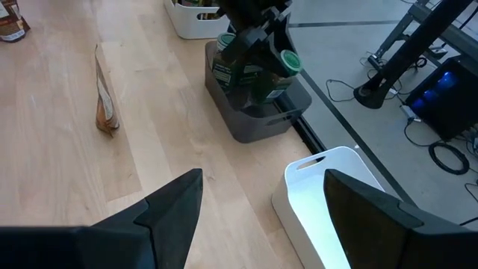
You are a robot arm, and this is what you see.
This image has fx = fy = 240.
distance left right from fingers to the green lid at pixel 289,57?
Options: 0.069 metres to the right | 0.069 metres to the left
0.069 metres to the right
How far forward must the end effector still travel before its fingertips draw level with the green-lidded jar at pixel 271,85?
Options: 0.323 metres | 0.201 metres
0.323 metres
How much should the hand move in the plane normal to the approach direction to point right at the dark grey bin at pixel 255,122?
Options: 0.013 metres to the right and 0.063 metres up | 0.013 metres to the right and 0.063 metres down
0.013 metres to the right and 0.063 metres down
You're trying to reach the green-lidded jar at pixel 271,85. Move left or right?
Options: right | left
right
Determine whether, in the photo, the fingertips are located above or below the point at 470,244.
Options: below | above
above
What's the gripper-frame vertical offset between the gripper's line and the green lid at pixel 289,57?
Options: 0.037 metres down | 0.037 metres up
0.037 metres up
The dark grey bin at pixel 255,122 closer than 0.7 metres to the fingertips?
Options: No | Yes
Yes
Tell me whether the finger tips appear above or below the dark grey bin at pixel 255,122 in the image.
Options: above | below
below
